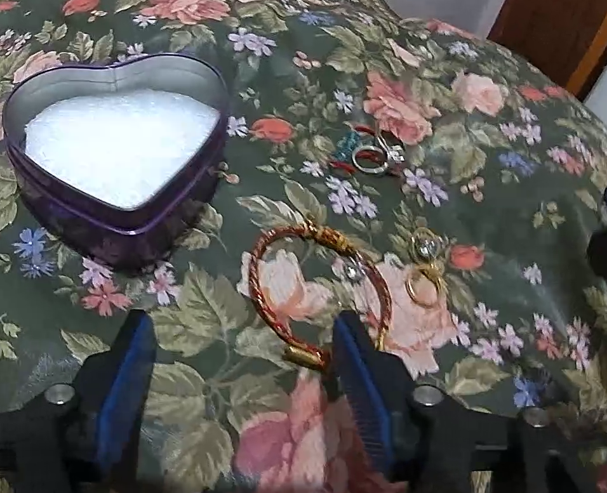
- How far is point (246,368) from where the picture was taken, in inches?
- 4.9 in.
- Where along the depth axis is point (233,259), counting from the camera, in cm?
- 15.2 cm.
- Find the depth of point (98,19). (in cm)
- 19.5 cm.
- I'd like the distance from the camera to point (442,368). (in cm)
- 14.9 cm.
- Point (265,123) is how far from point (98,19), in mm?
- 135 mm.
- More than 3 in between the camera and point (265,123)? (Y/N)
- Y.
